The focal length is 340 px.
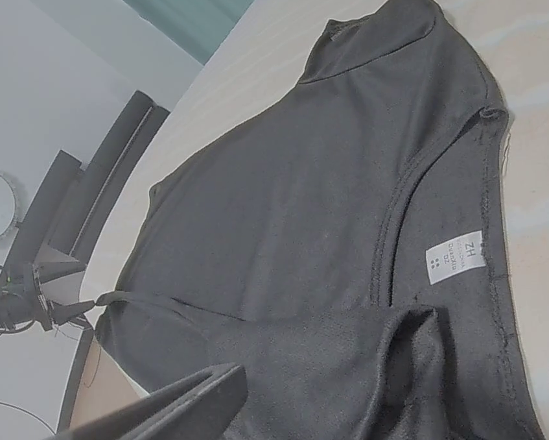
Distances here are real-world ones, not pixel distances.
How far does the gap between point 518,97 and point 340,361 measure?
0.588 feet

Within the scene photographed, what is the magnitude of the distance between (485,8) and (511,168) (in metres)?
0.17

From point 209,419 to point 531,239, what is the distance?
0.14 m

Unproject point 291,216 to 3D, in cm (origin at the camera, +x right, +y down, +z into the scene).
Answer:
(1.3, -0.3, 27.5)

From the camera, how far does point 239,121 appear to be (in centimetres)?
50.4

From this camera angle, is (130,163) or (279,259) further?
(130,163)

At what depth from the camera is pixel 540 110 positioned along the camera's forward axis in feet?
0.45

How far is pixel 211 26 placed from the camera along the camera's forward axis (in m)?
2.30

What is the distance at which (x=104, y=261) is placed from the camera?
80.0cm

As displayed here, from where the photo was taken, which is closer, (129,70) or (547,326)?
(547,326)

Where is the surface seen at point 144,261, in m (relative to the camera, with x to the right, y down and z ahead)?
(-0.198, 0.062, 0.521)

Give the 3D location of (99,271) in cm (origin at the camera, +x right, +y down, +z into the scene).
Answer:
(-42.3, 12.2, 80.8)

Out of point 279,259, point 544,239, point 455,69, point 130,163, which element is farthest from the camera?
point 130,163

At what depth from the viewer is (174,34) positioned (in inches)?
98.76

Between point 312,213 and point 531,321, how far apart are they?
0.561ft

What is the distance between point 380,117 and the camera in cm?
23.8

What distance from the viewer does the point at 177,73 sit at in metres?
2.62

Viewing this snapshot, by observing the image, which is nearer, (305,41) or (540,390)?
(540,390)

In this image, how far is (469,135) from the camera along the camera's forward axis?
0.538 feet

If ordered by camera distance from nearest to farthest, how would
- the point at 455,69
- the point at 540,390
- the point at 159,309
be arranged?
the point at 540,390
the point at 455,69
the point at 159,309

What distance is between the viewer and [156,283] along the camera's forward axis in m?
0.44

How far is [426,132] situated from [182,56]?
9.442ft

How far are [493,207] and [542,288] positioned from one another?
0.156 feet
